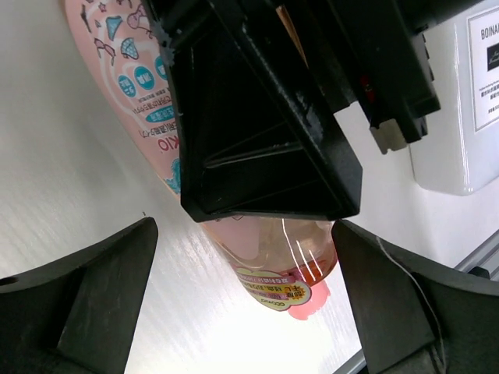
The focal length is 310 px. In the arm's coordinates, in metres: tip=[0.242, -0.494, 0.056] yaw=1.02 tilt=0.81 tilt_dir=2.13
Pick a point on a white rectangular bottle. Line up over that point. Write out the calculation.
White rectangular bottle: pixel (461, 109)
Spot straight below the gripper: (246, 229)
Error right in the image ≈ 0.154 m
Error up in the image ≈ 0.066 m
Image right, in the arm's axes = (cos(yaw), sin(yaw)) = (cos(1.02), sin(1.02)) = (0.523, 0.852)
Image up, in the arm's axes = (-sin(yaw), cos(yaw)) = (-0.852, 0.523)
Move = error right × image right + error up × image up = 0.154 × (0.523, 0.852) + 0.066 × (-0.852, 0.523) = (0.024, 0.166) m
Goal = tip + move = (0.242, -0.494) + (0.024, 0.166) = (0.266, -0.328) m
Length of the move = √(0.024² + 0.166²) = 0.168 m
Lined up before the move (within 0.02 m)? 0.168 ≥ 0.02, so no
